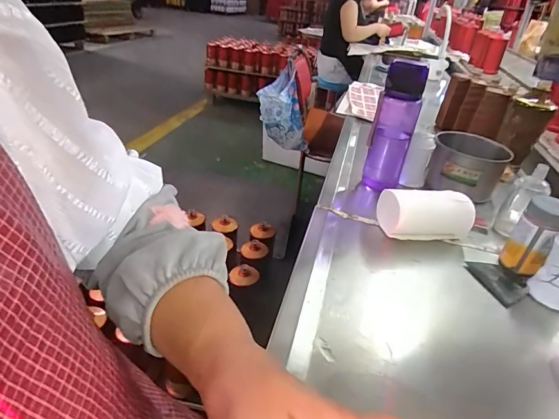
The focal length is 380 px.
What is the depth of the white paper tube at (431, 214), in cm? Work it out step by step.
Edge pixels: (376, 213), (475, 217)
True size ≈ 15.8 cm
Apparent size = √((475 − 376)² + (217 − 213)²) = 99 px
Distance from the camera = focal length × true size / apparent size = 380 × 15.8 / 99 = 60.6 cm
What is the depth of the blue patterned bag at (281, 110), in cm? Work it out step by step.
Edge pixels: (289, 59), (304, 151)
True size ≈ 35.5 cm
Apparent size = √((304 − 289)² + (151 − 59)²) = 93 px
Distance from the camera = focal length × true size / apparent size = 380 × 35.5 / 93 = 145.1 cm
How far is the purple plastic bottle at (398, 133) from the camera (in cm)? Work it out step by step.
Edge pixels: (411, 60), (377, 191)
True size ≈ 24.2 cm
Apparent size = √((411 − 377)² + (191 − 60)²) = 135 px
Distance from the camera = focal length × true size / apparent size = 380 × 24.2 / 135 = 68.1 cm
